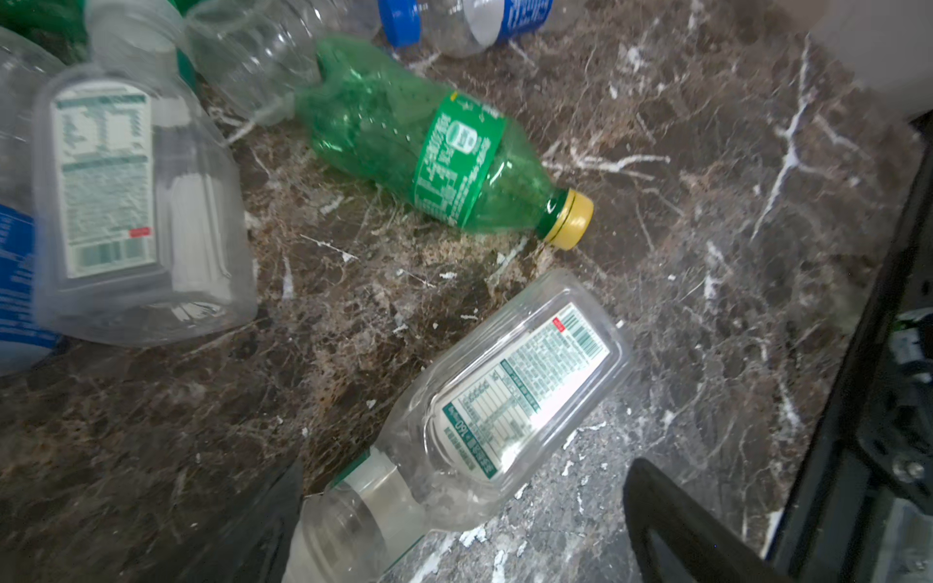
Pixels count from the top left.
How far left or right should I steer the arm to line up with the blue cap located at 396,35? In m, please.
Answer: Left: 0.04 m
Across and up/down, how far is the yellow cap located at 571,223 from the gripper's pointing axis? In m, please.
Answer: Right: 0.06 m, up: 0.04 m
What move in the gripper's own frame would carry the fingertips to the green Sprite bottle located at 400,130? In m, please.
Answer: Left: 0.03 m, up: 0.08 m, forward: 0.12 m
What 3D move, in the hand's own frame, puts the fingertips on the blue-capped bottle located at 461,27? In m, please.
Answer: Right: 0.00 m, up: 0.14 m, forward: 0.20 m
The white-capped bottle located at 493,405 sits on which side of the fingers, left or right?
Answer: Right
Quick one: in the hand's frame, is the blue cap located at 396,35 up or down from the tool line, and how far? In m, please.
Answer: Up: 0.13 m
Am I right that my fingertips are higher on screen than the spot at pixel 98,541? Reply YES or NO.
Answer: YES
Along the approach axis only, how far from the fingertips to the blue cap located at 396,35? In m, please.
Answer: 0.19 m
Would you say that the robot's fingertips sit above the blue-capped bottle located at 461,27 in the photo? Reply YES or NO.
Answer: NO
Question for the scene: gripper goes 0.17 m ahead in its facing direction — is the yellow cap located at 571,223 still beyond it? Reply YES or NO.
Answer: NO
